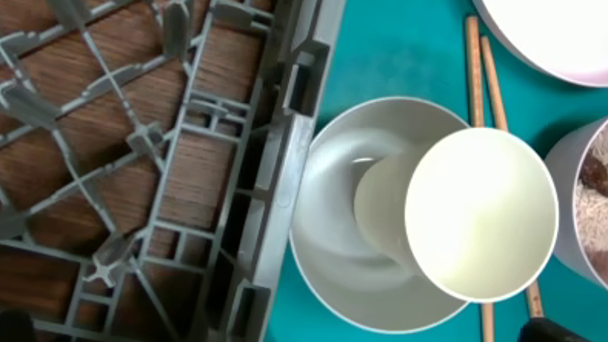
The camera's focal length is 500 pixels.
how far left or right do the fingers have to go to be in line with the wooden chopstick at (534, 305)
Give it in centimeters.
16.4 right
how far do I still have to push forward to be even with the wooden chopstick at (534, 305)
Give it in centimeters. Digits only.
17.4
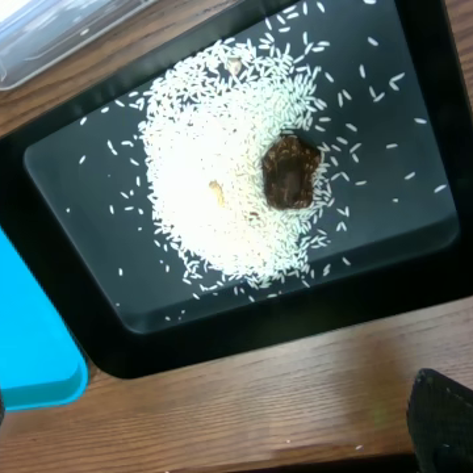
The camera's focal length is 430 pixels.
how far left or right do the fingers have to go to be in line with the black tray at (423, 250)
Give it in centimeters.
13.7 right
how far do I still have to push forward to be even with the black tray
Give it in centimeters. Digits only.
16.7
